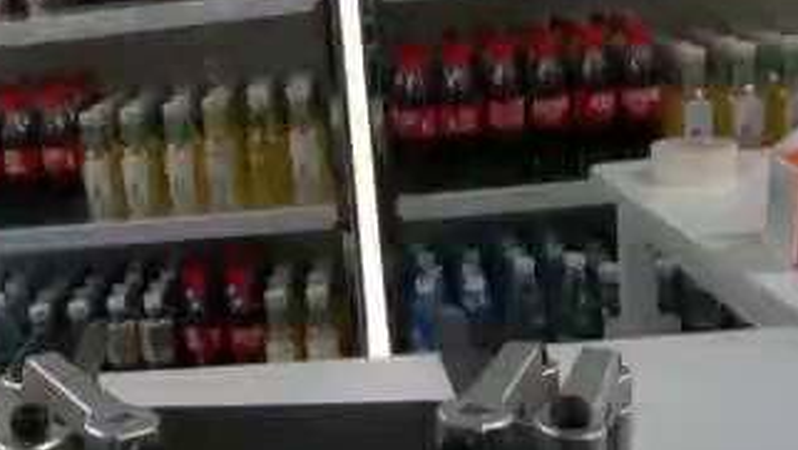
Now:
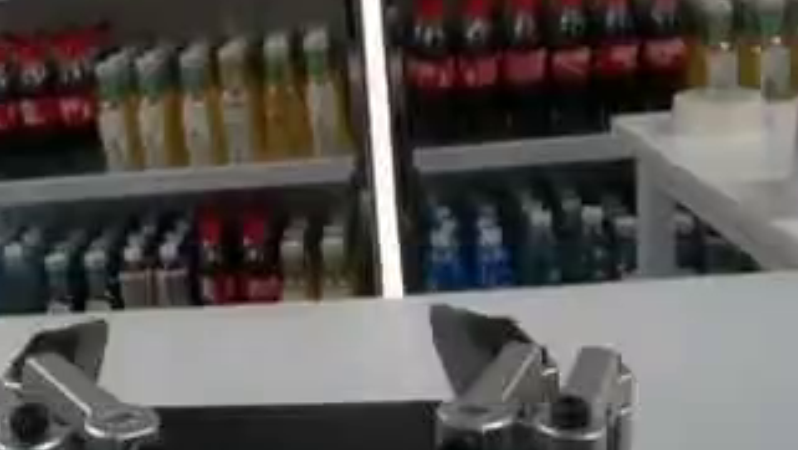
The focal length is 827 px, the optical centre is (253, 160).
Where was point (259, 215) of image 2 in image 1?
[244, 263]
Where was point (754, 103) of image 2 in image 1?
[729, 152]
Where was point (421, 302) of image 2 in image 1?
[405, 358]
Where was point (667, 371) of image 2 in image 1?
[649, 435]
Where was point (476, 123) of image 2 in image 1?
[457, 170]
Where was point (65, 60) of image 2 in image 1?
[49, 109]
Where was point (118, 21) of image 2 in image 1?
[102, 69]
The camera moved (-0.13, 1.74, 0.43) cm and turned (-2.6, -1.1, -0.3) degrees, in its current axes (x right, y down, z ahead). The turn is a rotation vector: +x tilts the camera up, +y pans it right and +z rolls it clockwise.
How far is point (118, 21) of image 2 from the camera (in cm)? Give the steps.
In image 1: (102, 69)
Lens distortion: small
Corrected for the turn = (102, 69) rotated by (2.6, 1.1, 0.3) degrees = (118, 30)
Shift in y = 30 - 21 = 9 px, too small to triangulate
Depth by eye ≈ 171.2 cm
